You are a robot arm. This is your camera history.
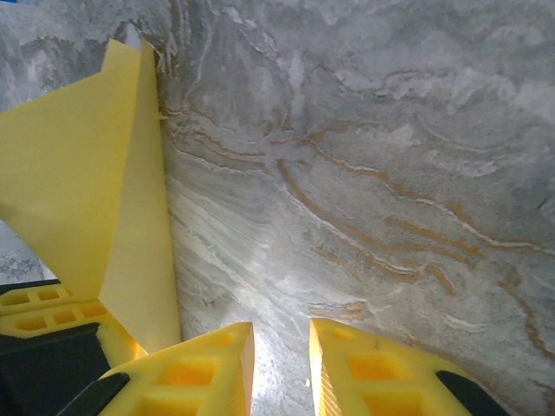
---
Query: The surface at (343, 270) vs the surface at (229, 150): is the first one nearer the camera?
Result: Yep.
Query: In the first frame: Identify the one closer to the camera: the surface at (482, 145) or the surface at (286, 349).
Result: surface at (482, 145)
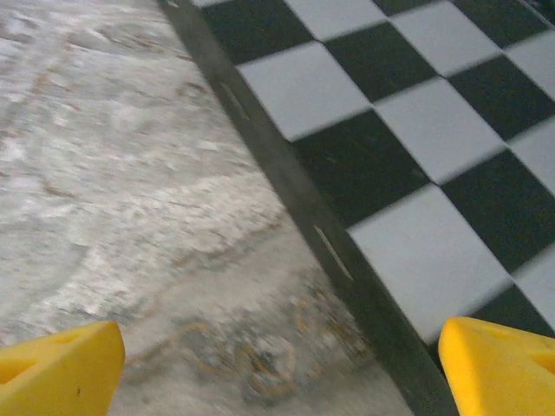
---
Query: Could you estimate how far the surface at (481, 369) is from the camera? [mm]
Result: 77
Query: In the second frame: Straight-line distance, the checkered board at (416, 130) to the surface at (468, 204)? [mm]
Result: 34
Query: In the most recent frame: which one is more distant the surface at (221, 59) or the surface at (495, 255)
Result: surface at (221, 59)
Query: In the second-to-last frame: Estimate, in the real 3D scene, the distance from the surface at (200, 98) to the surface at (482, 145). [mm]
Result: 99
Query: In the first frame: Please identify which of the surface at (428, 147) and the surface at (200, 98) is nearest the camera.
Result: surface at (428, 147)
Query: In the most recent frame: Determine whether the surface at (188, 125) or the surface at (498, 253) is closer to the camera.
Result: surface at (498, 253)
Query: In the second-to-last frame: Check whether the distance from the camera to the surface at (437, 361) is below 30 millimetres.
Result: Nope.
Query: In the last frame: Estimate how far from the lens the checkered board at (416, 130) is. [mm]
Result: 132
